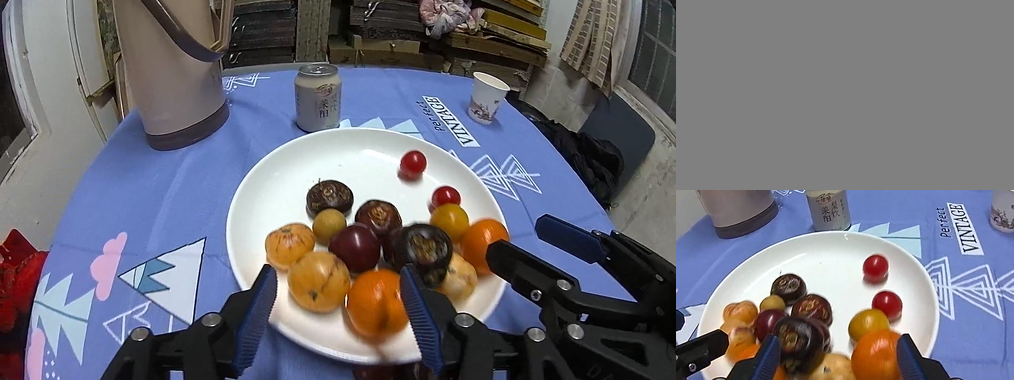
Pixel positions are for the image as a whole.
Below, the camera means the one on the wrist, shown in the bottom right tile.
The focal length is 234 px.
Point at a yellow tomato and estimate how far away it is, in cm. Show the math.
Position in the image: (868, 323)
Edge pixels: (848, 332), (885, 315)
Apparent span = √((885 - 848)² + (332 - 315)²) = 41 px
Actual span ≈ 3.5 cm
Distance = focal length · actual span / apparent span = 234 · 3.5 / 41 = 20.0 cm
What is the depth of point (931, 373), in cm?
8.3
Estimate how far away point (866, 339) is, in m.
0.166
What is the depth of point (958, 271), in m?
0.277
